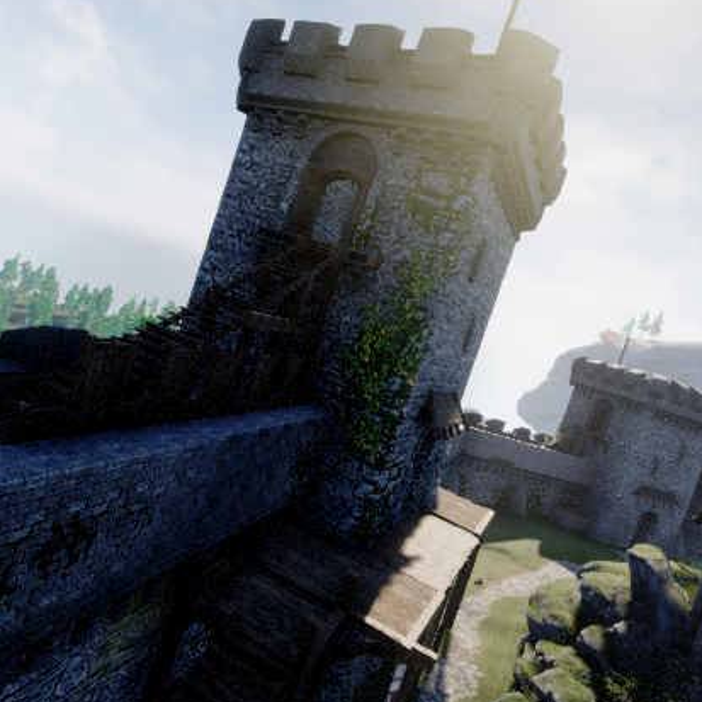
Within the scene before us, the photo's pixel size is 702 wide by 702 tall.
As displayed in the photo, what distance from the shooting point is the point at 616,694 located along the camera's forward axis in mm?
22110

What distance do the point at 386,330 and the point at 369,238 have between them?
10.8 ft

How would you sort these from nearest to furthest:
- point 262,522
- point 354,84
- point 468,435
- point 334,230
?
point 262,522
point 354,84
point 334,230
point 468,435

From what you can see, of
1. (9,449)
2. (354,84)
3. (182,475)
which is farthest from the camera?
(354,84)

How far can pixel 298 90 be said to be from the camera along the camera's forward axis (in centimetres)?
1977

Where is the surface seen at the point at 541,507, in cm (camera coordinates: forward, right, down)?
(5922, 1934, 1598)

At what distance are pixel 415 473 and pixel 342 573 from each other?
8.52 metres

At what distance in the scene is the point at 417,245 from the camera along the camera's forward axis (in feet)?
59.8

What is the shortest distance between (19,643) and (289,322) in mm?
10421

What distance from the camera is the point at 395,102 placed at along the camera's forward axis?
722 inches

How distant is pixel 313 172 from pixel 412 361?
7953 millimetres

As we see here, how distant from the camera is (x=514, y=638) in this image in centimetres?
2837

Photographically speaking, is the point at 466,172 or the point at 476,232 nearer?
the point at 466,172

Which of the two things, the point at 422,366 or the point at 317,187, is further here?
the point at 317,187

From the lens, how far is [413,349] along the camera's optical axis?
1801 cm

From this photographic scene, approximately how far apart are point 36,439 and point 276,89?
55.1 ft

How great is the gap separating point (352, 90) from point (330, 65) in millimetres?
1468

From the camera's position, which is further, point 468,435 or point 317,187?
point 468,435

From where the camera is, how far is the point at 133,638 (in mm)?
11743

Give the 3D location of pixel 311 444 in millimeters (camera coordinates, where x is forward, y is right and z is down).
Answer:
(17363, -1310, 2924)

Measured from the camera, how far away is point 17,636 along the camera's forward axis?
7.44 metres

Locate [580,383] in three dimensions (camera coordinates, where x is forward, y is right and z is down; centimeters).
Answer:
(6475, 2561, 344)

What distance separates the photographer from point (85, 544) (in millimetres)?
8286
